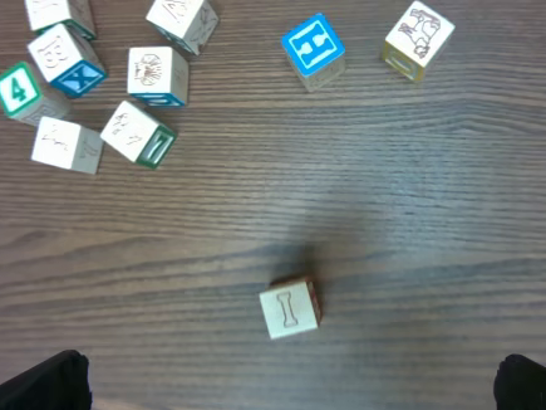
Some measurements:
Operator: If a bug swapped left and right in a detector, which object would it wrongly call the right one, the smooth butterfly cube at [421, 33] or the white-and-blue cube at [311, 43]?
Robot: The white-and-blue cube.
Operator: If this image were projected onto a thin screen and watched from behind the screen, would the cream cube at [69, 144] appear to the left or right of the smooth butterfly cube at [421, 33]?
Robot: Right.
Operator: Which side of the white-and-blue cube at [311, 43], right or left from the camera's view, is farther from the cream cube at [69, 144] for a hand to reach in?
Robot: Right.
